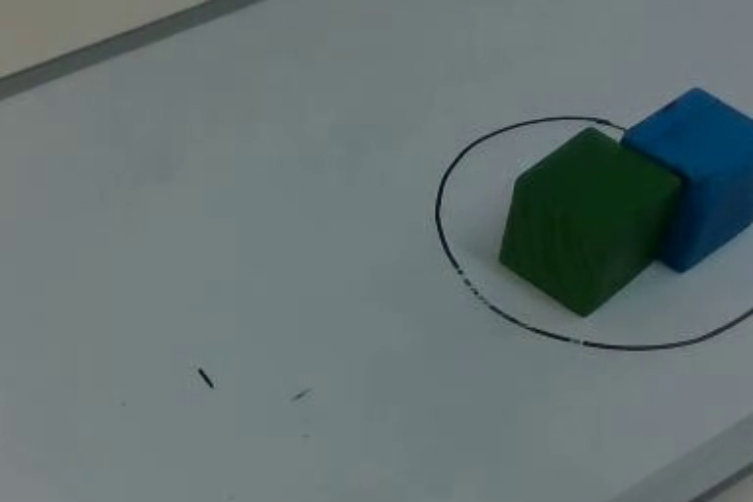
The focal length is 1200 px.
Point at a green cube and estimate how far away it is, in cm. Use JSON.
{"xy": [595, 206], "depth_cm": 48.5}
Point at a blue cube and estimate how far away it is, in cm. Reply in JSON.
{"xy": [726, 157], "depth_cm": 50.2}
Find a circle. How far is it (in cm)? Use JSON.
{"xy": [665, 310], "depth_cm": 51.8}
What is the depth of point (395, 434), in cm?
47.8
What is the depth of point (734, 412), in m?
0.482
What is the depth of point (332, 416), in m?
0.483
